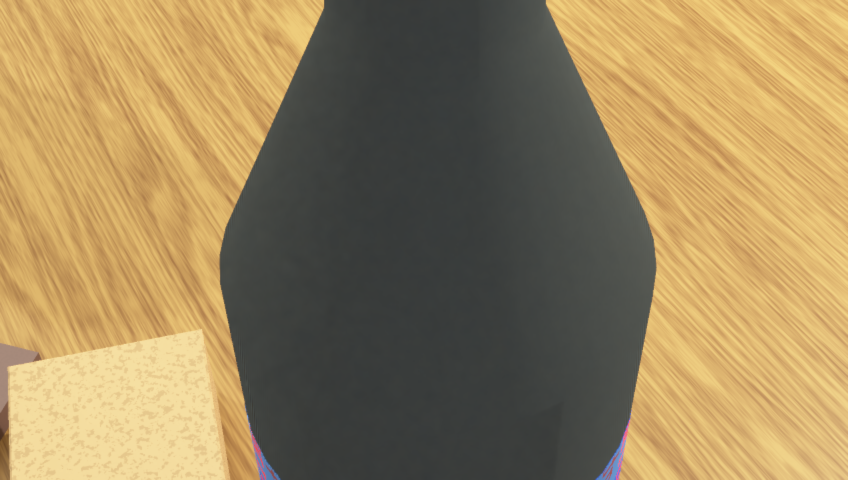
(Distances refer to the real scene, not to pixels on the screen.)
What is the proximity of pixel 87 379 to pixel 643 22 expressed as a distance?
0.989 ft

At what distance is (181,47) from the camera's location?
55.1cm

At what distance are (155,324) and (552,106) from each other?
29.4 centimetres

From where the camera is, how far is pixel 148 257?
46.7 cm

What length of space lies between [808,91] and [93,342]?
0.309 m

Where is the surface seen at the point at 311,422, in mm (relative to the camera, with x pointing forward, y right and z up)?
(201, -18, -30)

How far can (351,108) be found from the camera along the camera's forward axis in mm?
175

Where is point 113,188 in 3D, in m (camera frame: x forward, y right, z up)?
(0.492, -0.123, 0.020)

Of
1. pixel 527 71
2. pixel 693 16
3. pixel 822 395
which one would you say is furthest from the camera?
pixel 693 16

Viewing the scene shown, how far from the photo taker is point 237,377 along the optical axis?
0.429 m

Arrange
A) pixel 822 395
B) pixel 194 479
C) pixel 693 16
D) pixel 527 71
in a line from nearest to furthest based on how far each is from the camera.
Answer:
pixel 527 71 < pixel 194 479 < pixel 822 395 < pixel 693 16

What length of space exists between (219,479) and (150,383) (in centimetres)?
4.3

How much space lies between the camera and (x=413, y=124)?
172 mm

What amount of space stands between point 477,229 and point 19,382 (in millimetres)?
251

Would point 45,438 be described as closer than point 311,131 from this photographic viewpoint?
No

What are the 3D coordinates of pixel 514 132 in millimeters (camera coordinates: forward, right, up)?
(175, 13, 15)

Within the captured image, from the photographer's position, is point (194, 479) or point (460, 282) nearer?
point (460, 282)

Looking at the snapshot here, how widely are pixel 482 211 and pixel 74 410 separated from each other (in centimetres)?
23.8

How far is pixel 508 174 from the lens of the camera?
177 mm

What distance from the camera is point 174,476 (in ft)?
1.189

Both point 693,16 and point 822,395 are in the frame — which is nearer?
point 822,395

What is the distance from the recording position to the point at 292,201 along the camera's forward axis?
18.8 cm

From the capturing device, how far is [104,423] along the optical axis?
0.375 meters
